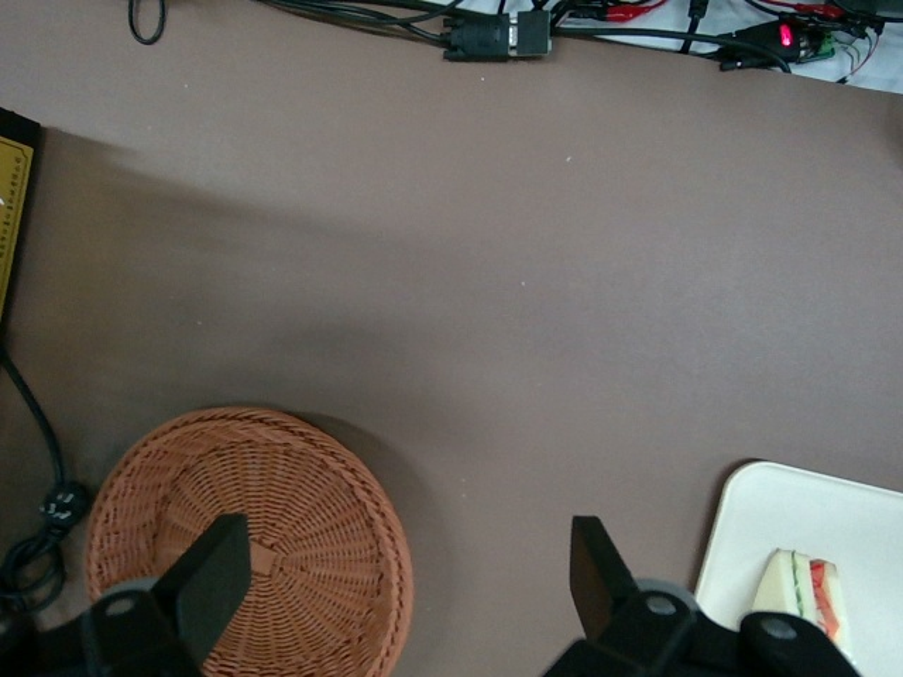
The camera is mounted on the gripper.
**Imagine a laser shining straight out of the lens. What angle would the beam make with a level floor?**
84 deg

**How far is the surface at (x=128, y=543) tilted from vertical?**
31 deg

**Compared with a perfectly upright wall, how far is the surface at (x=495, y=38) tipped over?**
81 deg

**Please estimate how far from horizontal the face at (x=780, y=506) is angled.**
1 deg

